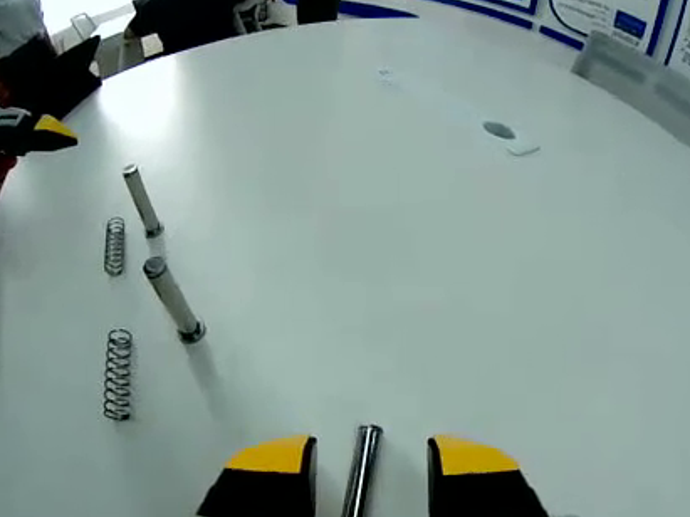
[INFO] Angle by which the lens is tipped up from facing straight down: 42 deg
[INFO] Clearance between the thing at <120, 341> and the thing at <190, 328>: 0.034 m
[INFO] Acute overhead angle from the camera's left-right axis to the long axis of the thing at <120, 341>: 75 deg
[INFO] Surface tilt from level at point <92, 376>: 0 deg
